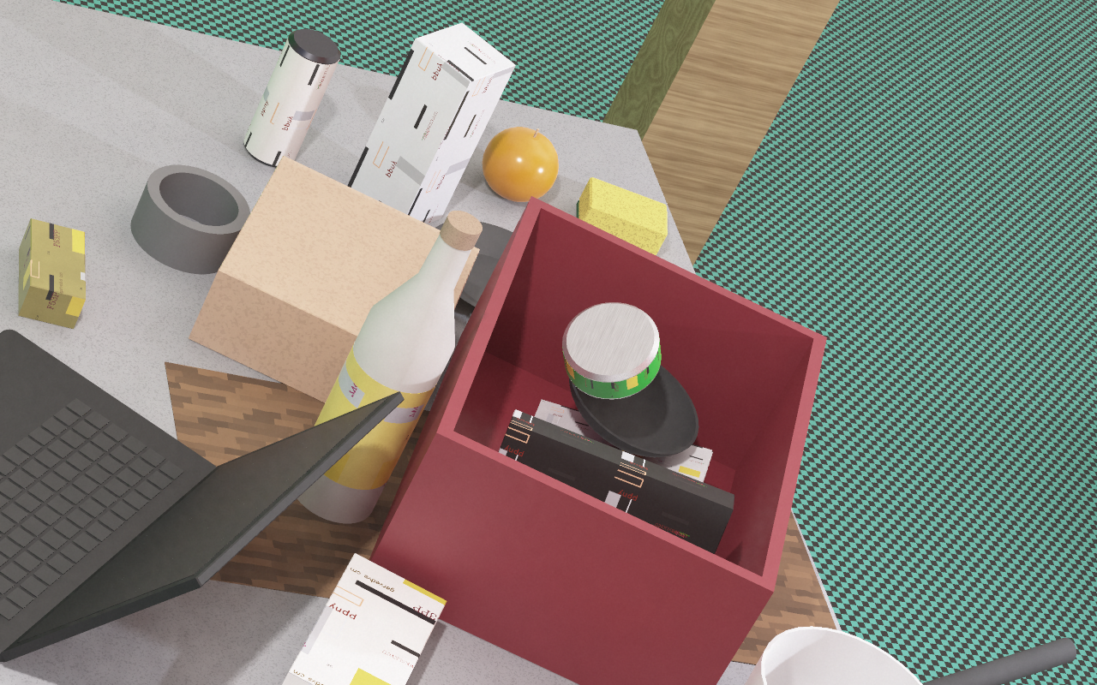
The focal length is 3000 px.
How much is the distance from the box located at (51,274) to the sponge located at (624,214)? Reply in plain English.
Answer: ~0.7 meters
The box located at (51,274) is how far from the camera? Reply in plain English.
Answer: I'd say 2.6 meters.
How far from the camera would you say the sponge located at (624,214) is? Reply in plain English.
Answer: 3.0 meters, roughly.
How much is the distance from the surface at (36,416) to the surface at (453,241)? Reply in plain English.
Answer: They're about 0.4 meters apart.
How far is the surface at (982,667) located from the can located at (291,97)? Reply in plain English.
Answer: Roughly 0.9 meters.
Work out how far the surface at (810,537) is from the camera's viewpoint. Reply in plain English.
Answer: Estimated at 3.9 meters.
